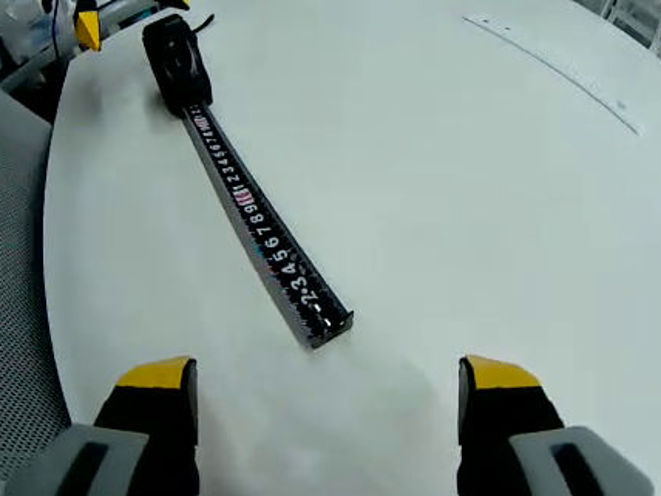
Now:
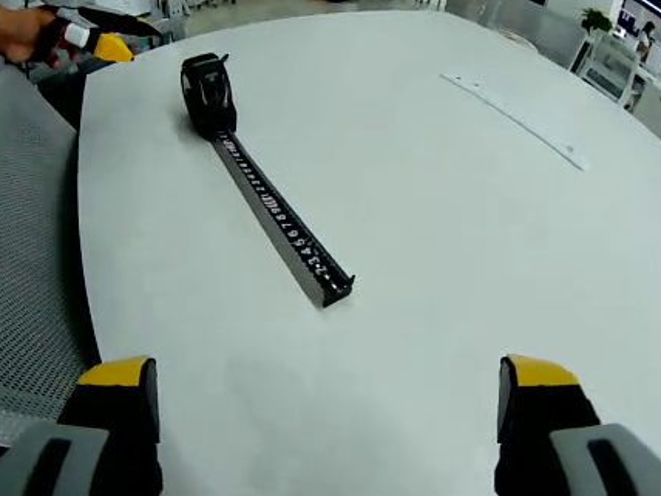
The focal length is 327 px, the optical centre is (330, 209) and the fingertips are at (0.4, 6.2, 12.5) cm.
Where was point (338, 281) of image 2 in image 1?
[333, 316]
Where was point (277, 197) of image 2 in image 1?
[253, 188]
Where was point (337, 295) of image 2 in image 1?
[330, 333]
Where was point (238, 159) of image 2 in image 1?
[209, 140]
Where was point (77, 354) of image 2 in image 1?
[50, 400]
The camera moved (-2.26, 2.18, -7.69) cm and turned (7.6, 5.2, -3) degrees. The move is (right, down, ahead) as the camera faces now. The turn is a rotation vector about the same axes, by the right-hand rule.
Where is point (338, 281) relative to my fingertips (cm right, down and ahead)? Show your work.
Match in image 1: (333, 316)
Lens distortion: small
With the camera's turn undone = (333, 316) rotated by (-7.6, -5.2, 3) degrees = (295, 366)
Shift in y = 366 - 281 = 85 px
Pixels from centre = 366 - 209 = 157 px
Depth = (focal length * move down - pixels from centre * move ahead) / shift = (327 * 2.18 - 157 * (-7.69)) / 85 = (712.86 - (-1207.33)) / 85 = 1920.19 / 85 = 22.6 cm
Right of the camera = (x - centre x) * depth / focal length = (338 - 330) * 22.6 / 327 = 0.6 cm
Down from the camera = (y - centre y) * depth / focal length = (281 - 209) * 22.6 / 327 = 5.0 cm
From the fingertips = (right, down, depth) - fingertips = (0.6, 5.0, 22.6) - (0.4, 6.2, 12.5) = (0.2, -1.2, 10.1) cm
Would the fingertips close on that exact spot? no
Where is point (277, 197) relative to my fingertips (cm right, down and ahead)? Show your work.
Match in image 1: (253, 188)
Lens distortion: small
With the camera's turn undone = (253, 188) rotated by (-7.6, -5.2, 3) degrees = (221, 227)
Shift in x = 221 - 277 = -56 px
Pixels from centre = 221 - 330 = -109 px
Depth = (focal length * move right - pixels from centre * move ahead) / shift = (327 * (-2.26) - (-109) * (-7.69)) / (-56) = (-739.02 - 838.21) / (-56) = -1577.23 / (-56) = 28.2 cm
Right of the camera = (x - centre x) * depth / focal length = (277 - 330) * 28.2 / 327 = -4.6 cm
Down from the camera = (y - centre y) * depth / focal length = (197 - 209) * 28.2 / 327 = -1.0 cm
From the fingertips = (right, down, depth) - fingertips = (-4.6, -1.0, 28.2) - (0.4, 6.2, 12.5) = (-5.0, -7.2, 15.7) cm
Would the fingertips close on that exact spot? no
